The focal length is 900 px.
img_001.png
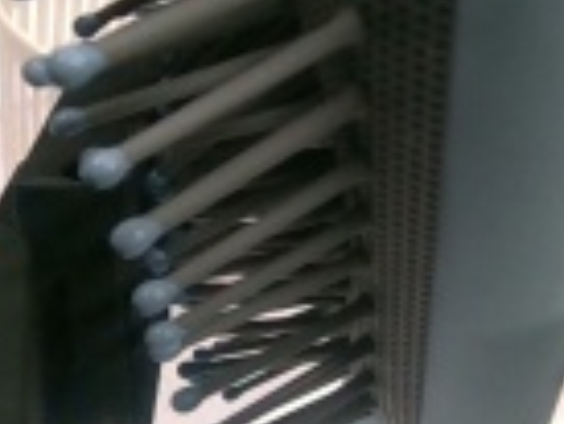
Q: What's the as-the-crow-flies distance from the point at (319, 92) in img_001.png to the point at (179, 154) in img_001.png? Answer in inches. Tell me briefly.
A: Approximately 0.5 inches.
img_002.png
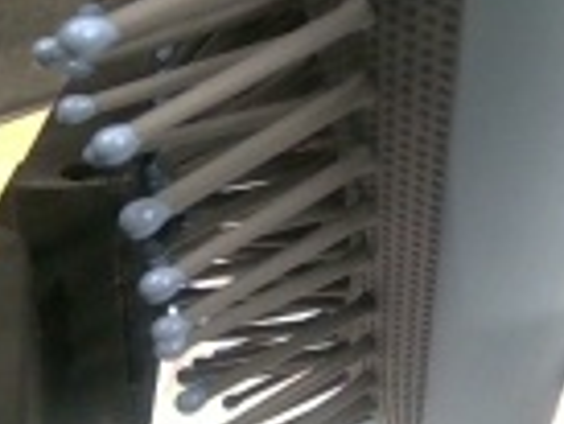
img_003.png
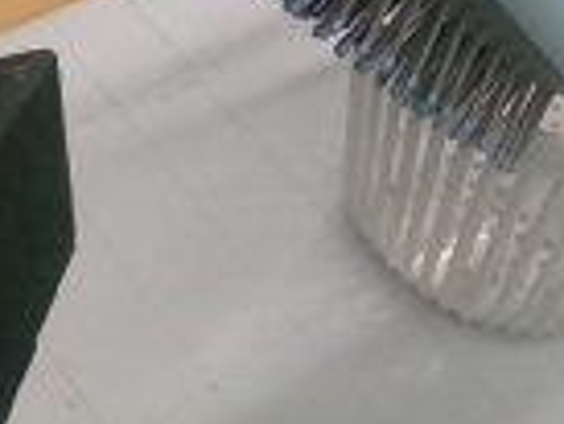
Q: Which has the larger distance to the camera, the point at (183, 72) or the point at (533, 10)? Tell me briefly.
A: It's the point at (183, 72).
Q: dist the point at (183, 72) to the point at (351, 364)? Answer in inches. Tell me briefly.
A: Estimated: 4.8 inches.
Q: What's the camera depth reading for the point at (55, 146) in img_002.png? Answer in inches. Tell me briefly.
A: That's 3.3 inches.
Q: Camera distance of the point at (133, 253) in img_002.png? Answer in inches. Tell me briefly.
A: It's about 3.3 inches away.
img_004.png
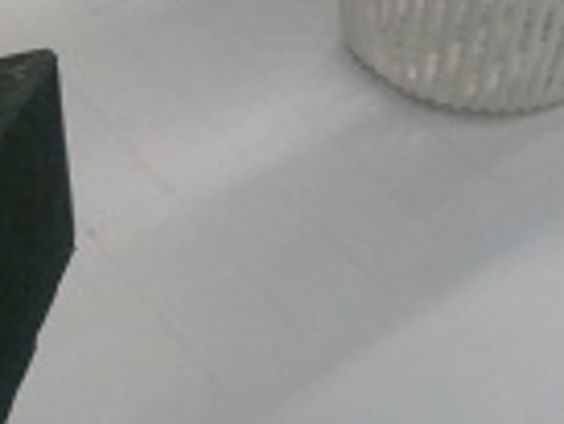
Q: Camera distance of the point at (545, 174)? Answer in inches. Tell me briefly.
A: About 12.2 inches from the camera.
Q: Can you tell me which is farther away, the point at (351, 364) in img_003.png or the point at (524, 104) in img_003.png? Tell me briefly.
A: The point at (351, 364) in img_003.png is further.
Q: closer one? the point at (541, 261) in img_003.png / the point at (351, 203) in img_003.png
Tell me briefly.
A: It looks like the point at (541, 261) in img_003.png is nearer.
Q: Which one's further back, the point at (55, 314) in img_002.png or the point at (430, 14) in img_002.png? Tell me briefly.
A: The point at (55, 314) in img_002.png is further away.
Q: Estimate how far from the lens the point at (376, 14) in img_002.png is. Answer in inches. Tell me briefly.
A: Approximately 2.7 inches.
